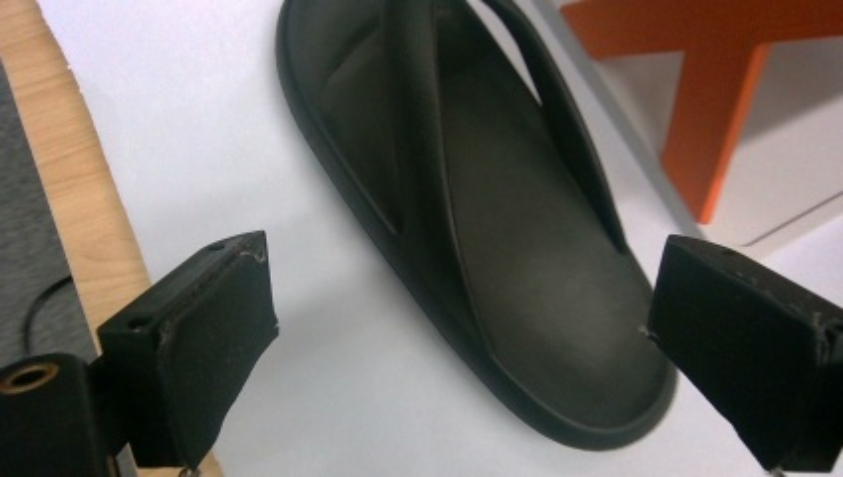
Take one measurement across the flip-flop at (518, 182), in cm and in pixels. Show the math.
Actual size ~ 11.1 cm
Endpoints: (390, 265), (589, 138)
Size in the image = sqrt((589 - 390)**2 + (265 - 138)**2) = 236 px
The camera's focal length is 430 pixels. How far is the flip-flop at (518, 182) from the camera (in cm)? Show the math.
Distance from the camera = focal length * actual size / size in the image = 430 * 11.1 / 236 = 20.2 cm
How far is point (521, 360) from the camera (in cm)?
18.6
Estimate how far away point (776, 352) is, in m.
0.067
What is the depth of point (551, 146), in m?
0.217
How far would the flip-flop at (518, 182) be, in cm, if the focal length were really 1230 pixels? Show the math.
Distance from the camera = focal length * actual size / size in the image = 1230 * 11.1 / 236 = 57.9 cm
